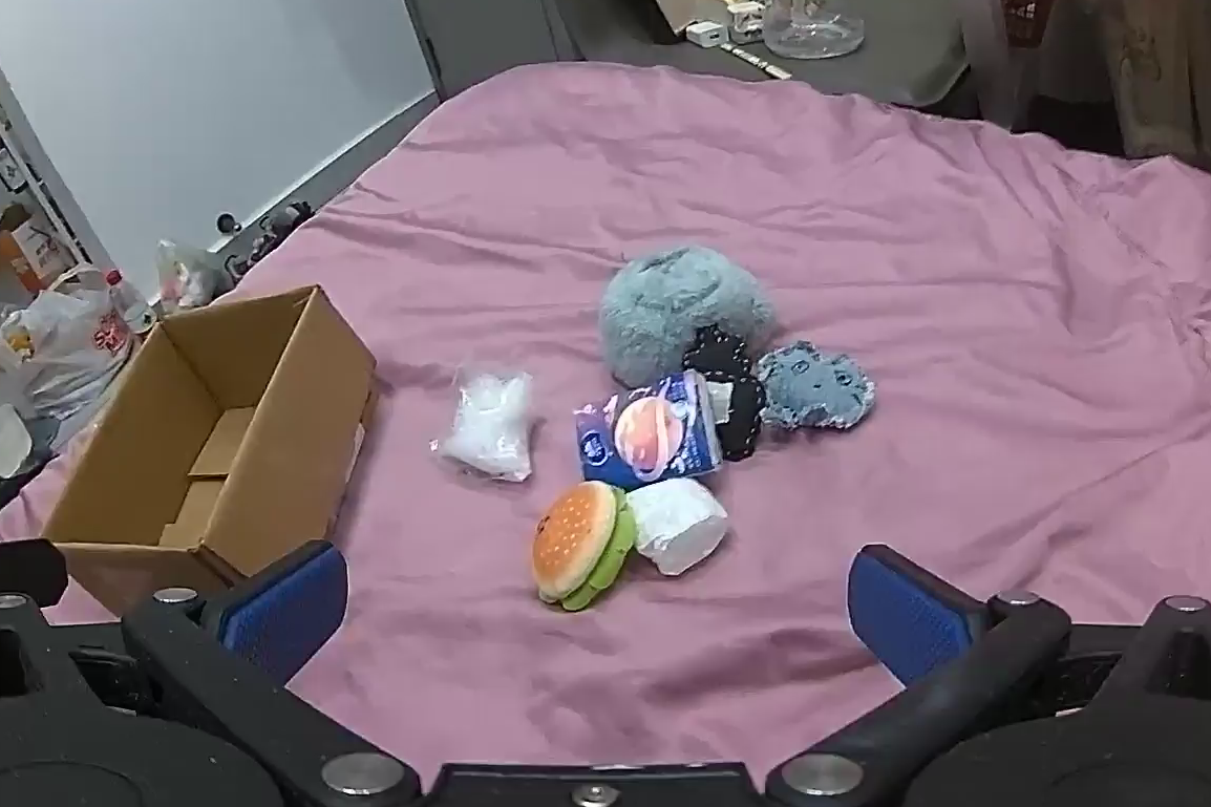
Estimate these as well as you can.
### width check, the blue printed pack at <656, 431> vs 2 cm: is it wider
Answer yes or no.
Yes

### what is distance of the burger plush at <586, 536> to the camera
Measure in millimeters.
About 357 mm

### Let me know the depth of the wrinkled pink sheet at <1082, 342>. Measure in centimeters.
About 41.8 cm

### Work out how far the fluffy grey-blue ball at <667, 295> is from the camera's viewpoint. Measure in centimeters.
About 42.5 cm

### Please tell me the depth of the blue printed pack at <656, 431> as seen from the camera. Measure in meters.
About 0.396 m

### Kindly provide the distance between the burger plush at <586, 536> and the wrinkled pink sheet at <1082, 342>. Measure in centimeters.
About 32.5 cm

